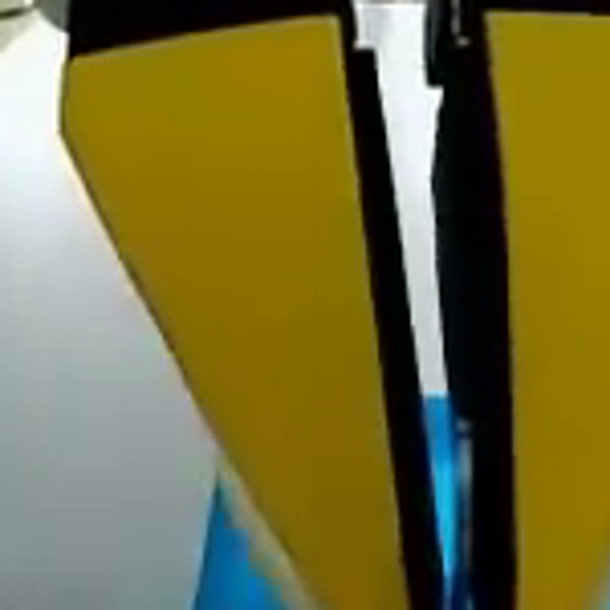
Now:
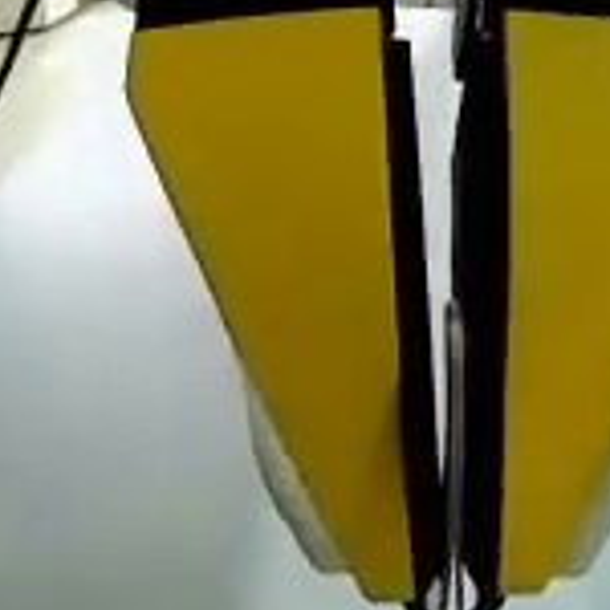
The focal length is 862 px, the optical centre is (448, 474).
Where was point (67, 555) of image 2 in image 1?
out of view
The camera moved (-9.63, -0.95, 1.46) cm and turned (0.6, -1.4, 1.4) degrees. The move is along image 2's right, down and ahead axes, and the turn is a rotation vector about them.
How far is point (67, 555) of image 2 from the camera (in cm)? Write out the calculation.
Match in image 1: out of view, so can't triangulate
Depth ≈ 19.5 cm
